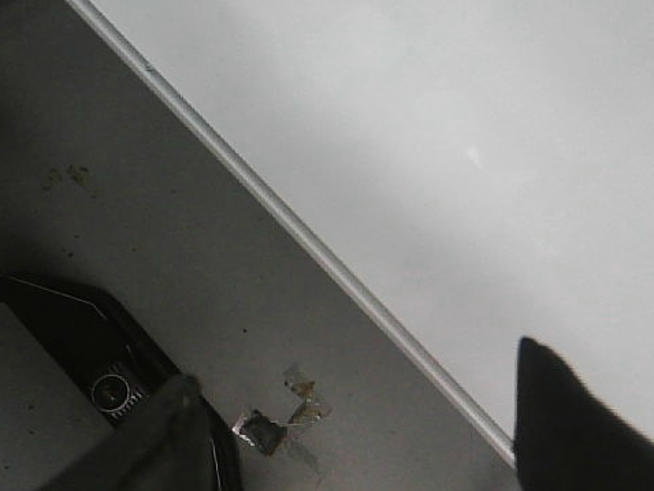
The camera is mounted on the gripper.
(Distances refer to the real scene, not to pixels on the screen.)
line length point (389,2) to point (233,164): 181 mm.
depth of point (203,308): 1122 mm.
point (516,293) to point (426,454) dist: 773 mm.
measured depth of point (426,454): 1090 mm.
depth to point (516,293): 384 mm.
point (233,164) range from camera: 483 mm.
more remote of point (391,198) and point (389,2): Point (391,198).
